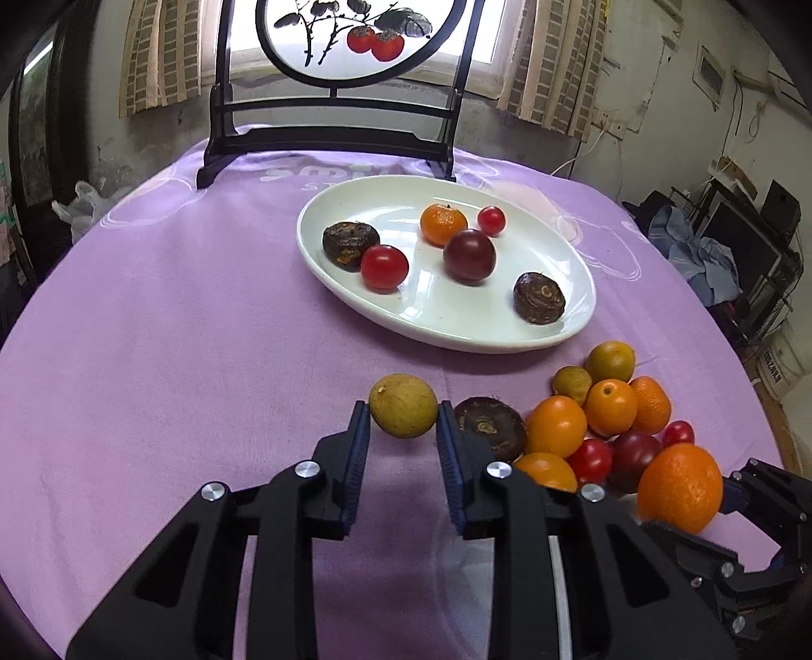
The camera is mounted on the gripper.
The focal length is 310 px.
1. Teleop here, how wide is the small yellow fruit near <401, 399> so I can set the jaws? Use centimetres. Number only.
2.6
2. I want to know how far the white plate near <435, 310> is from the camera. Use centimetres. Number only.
21.5
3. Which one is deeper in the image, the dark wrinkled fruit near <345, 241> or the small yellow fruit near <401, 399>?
dark wrinkled fruit
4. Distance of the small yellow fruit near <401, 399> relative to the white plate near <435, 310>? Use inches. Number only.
4.5
